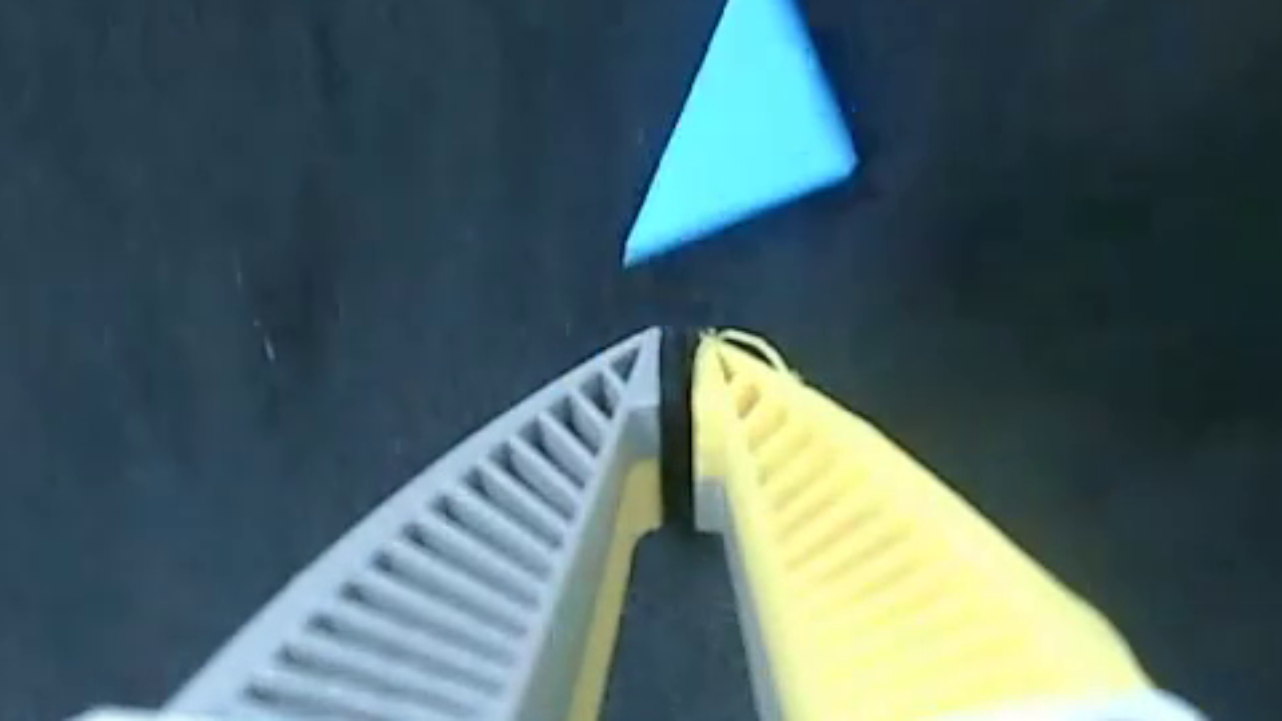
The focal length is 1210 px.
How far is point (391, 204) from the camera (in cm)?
17.8
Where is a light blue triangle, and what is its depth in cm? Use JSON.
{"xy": [746, 116], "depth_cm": 16.0}
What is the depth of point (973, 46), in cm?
16.5
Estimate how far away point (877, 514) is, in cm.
10.1
